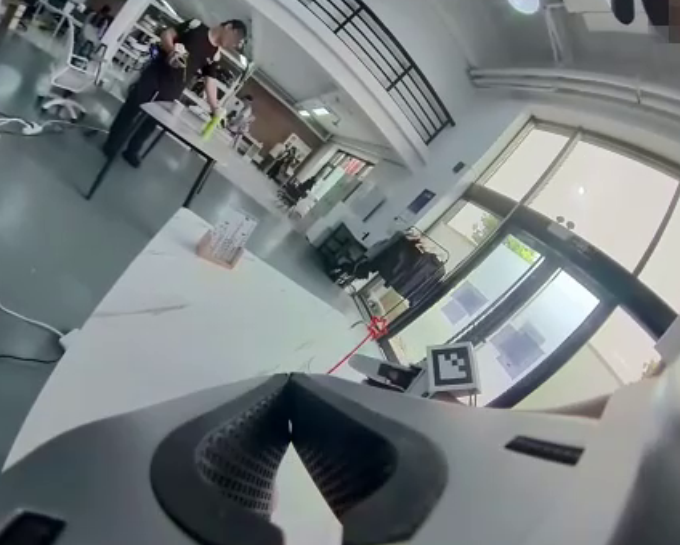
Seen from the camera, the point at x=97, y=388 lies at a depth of 17.7 cm.
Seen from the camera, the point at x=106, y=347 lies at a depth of 21.5 cm.
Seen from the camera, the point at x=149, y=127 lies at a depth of 155.2 cm.
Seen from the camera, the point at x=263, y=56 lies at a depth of 394.6 cm.
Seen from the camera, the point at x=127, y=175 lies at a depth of 150.9 cm.
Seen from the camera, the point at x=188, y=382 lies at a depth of 28.8 cm.
